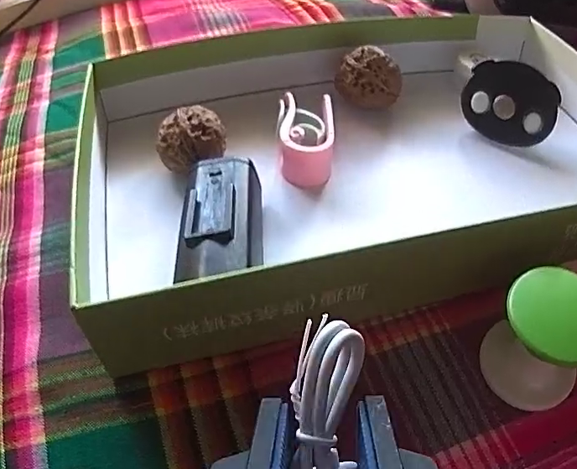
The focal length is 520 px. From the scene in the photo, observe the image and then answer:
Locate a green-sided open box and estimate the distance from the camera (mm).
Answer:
[236, 315], 141 mm

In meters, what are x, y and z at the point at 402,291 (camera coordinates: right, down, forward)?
(0.035, 0.017, 0.154)

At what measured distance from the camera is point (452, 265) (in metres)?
0.151

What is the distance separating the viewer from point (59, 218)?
20.1cm

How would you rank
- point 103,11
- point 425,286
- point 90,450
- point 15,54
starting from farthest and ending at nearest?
point 103,11 > point 15,54 > point 425,286 > point 90,450

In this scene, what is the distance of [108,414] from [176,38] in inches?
9.84

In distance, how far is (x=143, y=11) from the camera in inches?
14.07

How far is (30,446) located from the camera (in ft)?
0.440

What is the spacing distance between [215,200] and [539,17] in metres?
0.280

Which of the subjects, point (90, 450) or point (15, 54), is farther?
point (15, 54)

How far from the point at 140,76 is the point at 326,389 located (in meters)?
0.179

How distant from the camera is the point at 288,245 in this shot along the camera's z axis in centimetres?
18.5

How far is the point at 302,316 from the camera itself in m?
0.149

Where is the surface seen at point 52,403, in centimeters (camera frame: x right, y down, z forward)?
(-7.5, 5.1, 14.4)

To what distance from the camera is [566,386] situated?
142 mm

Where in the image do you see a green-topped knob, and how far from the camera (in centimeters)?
(559,317), 12.7 centimeters

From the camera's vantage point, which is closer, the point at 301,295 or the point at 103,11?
the point at 301,295

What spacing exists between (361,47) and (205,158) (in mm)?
95

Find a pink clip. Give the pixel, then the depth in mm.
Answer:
(305, 148), 196 mm

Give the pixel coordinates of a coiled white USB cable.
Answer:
[324,383]

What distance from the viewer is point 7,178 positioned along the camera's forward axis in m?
0.223

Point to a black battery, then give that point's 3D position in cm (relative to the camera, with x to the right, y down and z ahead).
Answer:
(221, 219), at (-2.1, -0.5, 16.0)
